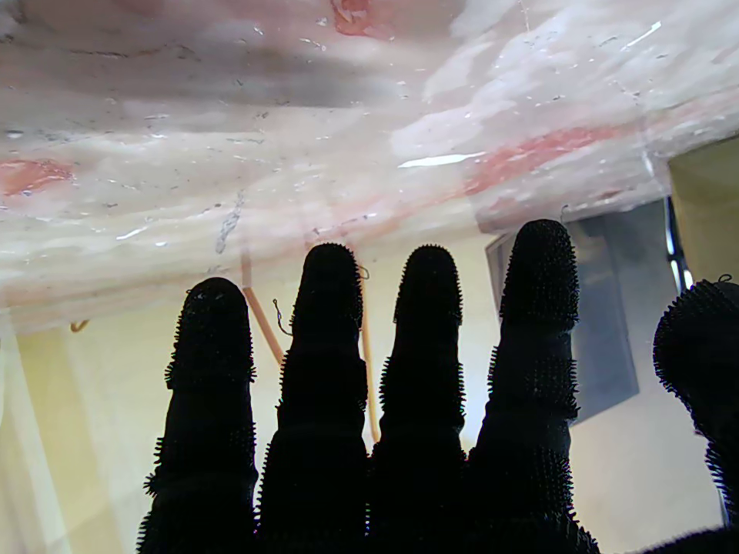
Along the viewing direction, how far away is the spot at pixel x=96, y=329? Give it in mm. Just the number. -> 475
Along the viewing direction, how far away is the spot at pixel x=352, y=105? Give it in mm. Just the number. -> 122
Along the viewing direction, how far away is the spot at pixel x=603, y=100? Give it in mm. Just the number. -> 166
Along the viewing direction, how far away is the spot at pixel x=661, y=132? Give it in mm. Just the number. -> 248
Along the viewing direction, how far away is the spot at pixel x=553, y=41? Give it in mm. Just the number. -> 111
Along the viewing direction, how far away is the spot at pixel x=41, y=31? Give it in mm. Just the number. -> 72
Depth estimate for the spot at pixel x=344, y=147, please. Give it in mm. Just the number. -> 152
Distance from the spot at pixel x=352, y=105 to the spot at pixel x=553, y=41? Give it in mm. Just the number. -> 58
